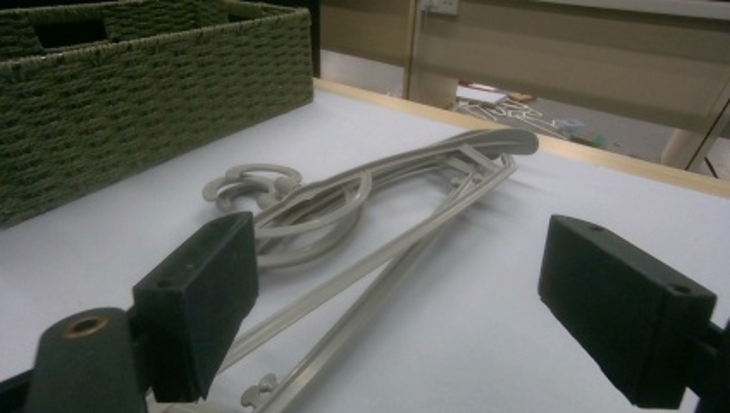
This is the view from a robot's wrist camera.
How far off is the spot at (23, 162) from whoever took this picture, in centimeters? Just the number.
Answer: 30.2
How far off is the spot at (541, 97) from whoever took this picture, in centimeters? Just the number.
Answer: 152.0
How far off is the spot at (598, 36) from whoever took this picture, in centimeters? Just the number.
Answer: 130.1
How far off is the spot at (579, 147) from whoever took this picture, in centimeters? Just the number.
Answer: 47.6
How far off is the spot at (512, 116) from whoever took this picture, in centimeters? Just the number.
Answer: 212.0
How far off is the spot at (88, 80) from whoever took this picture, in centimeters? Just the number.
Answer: 31.4
